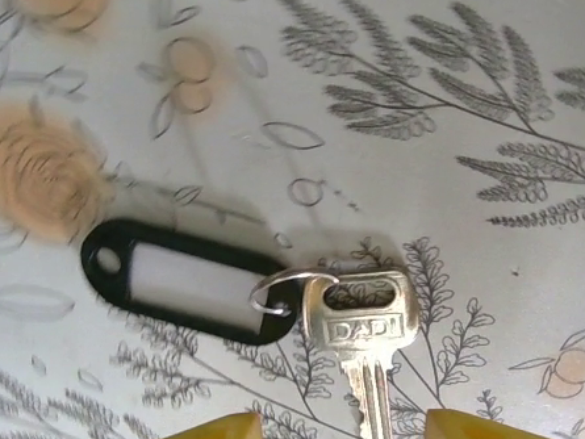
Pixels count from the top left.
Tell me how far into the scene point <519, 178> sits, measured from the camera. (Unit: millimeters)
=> 93
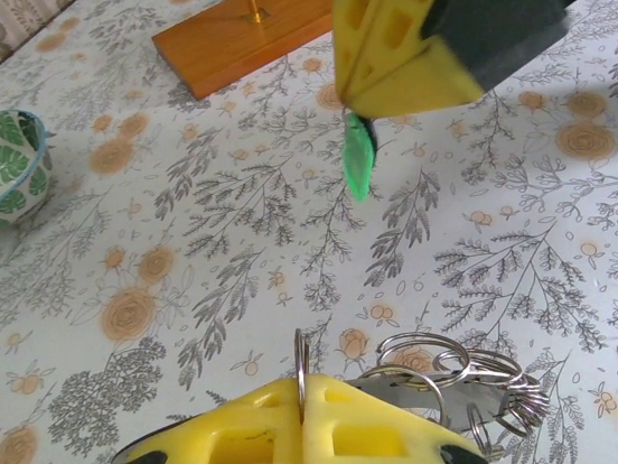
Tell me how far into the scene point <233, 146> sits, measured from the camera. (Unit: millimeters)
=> 388
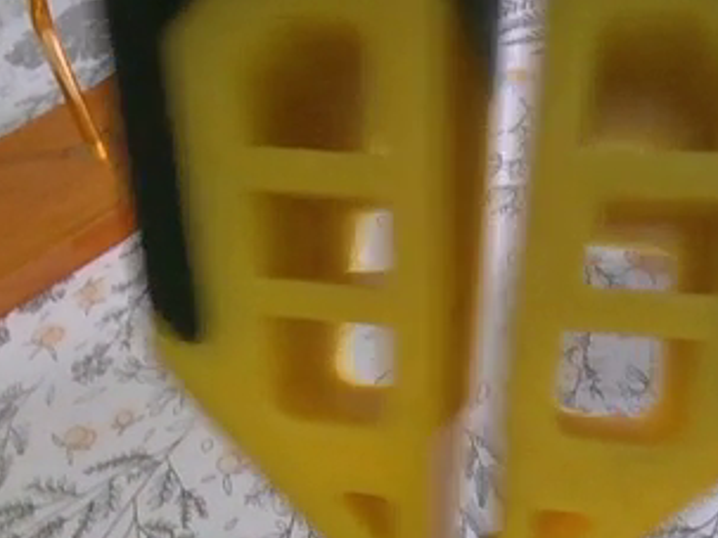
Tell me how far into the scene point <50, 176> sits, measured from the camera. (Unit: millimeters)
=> 492
